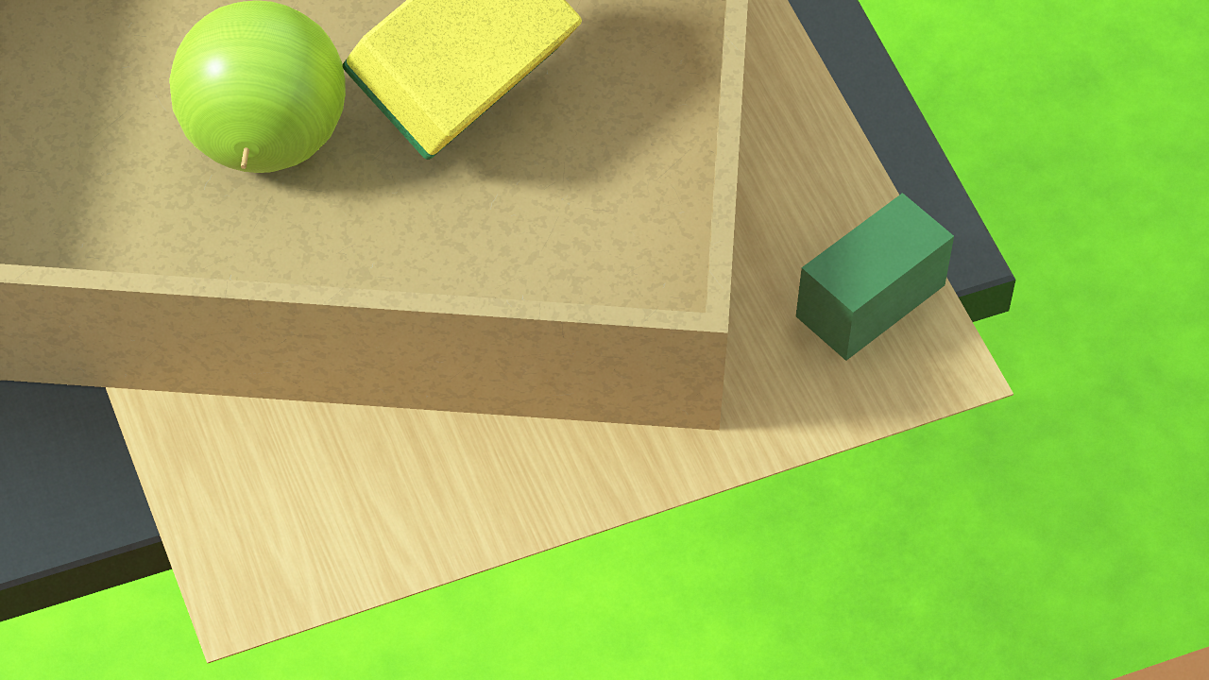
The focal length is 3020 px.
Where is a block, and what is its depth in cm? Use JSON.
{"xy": [874, 276], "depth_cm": 134.1}
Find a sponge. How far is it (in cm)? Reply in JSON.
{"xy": [453, 60], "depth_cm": 137.2}
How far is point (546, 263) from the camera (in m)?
1.39
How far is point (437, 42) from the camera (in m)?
1.37
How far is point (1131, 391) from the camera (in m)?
2.49
